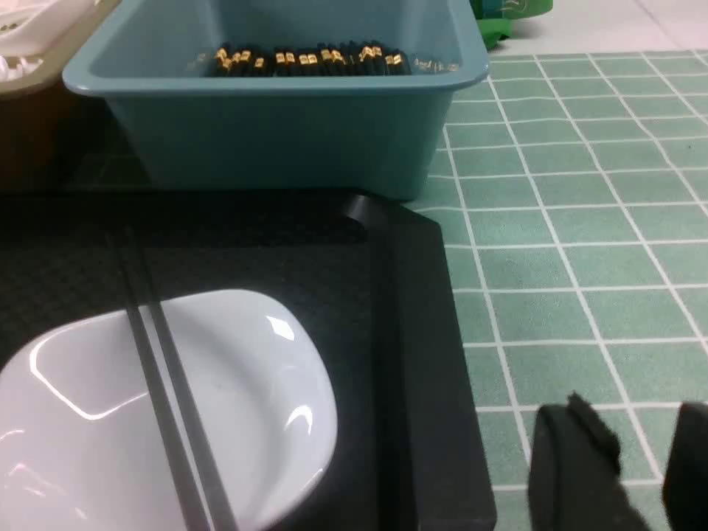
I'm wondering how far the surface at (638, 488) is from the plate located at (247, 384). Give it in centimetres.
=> 15.4 cm.
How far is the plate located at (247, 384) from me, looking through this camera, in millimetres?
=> 273 mm.
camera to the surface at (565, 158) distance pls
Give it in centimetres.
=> 43.1 cm.
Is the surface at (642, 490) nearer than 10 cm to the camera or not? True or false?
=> False.
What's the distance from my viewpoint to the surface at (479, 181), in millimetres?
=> 414 mm.
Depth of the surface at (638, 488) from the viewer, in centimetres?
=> 24.1 cm.
